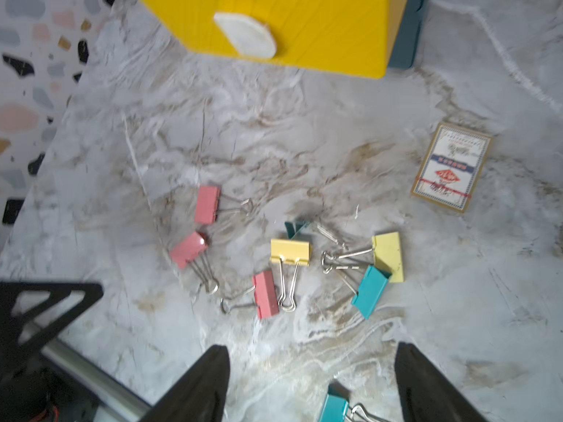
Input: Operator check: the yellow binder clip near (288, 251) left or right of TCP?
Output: left
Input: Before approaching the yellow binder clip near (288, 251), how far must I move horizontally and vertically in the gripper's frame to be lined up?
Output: left by 3.4 centimeters and down by 8.3 centimeters
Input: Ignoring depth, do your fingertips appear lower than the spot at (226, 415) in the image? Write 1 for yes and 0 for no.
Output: 0
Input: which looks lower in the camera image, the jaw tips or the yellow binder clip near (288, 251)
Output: the jaw tips
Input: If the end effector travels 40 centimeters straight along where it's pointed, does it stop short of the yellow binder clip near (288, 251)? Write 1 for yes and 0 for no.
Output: 0
